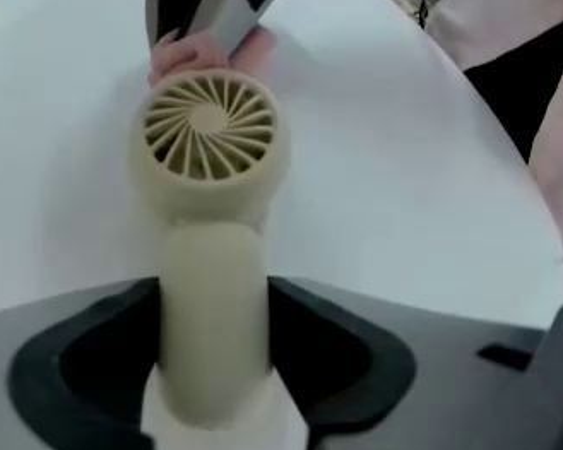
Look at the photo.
Input: Which one is closer up, point (21, 72) or the fan at (211, 129)?
[A] point (21, 72) [B] the fan at (211, 129)
Output: B
Input: Given point (82, 9) and point (218, 48), return the one farther from the camera.
[A] point (218, 48) [B] point (82, 9)
Output: B
Input: How much is the distance from the fan at (211, 129) to the cloth at (206, 55)?
[A] 21.9 cm [B] 44.4 cm [C] 5.3 cm [D] 10.8 cm
Output: C
Input: What's the as-the-crow-flies distance from point (82, 9) to point (21, 72)?
[A] 9.6 cm [B] 5.5 cm [C] 3.2 cm [D] 16.8 cm
Output: A
Input: In the actual world, point (262, 115) is how far from point (195, 365)?
[A] 6.3 cm [B] 8.9 cm [C] 4.5 cm
Output: B
Input: Tell me how far into the scene the cloth at (206, 55) sits, measured from the camera.
[A] 5.2 cm [B] 2.7 cm [C] 10.2 cm
Output: C
